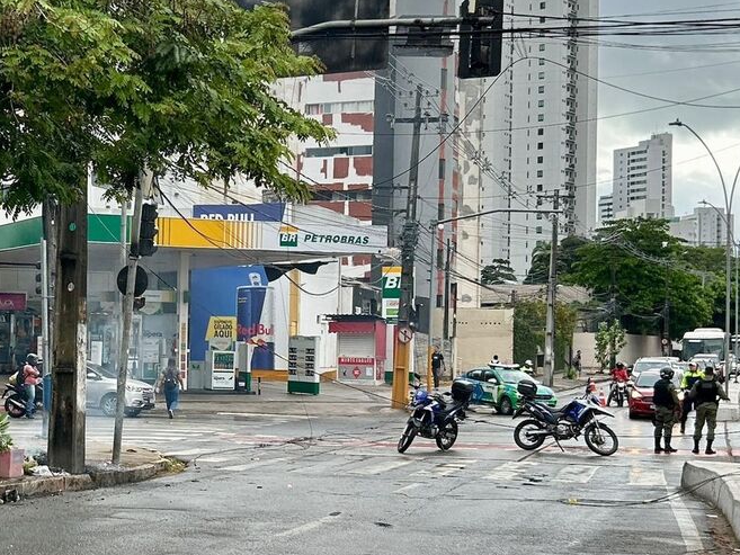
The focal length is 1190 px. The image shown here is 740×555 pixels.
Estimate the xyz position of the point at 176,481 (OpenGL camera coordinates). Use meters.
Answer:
(-2.76, -2.90, -16.94)

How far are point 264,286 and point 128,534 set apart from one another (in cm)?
3590

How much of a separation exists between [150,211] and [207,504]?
6900 mm

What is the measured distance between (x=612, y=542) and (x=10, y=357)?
3993 centimetres

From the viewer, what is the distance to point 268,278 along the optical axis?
46.8m

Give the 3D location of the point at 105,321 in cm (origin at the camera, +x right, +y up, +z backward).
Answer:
(-1031, -171, -4601)

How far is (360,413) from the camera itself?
3855 centimetres

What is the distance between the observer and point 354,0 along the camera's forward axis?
18.4 meters

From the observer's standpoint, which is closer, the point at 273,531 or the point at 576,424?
the point at 273,531

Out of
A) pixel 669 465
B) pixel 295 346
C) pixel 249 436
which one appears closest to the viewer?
pixel 669 465

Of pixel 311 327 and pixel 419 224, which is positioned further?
pixel 311 327

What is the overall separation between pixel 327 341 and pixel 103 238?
83.2ft

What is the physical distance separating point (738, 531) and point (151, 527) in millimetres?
5819

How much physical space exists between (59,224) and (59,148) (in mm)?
3979

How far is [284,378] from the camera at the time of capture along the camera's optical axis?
5644cm

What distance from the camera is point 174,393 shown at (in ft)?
109

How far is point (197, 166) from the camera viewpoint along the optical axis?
42.6 ft

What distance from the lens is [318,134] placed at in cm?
1220

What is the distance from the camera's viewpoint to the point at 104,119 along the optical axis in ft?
36.9

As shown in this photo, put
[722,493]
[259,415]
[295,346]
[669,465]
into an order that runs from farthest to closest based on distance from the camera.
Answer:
[295,346], [259,415], [669,465], [722,493]

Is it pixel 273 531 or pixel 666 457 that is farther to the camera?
pixel 666 457

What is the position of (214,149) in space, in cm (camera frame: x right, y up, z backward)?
(-156, 129, -1186)

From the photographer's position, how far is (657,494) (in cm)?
1716
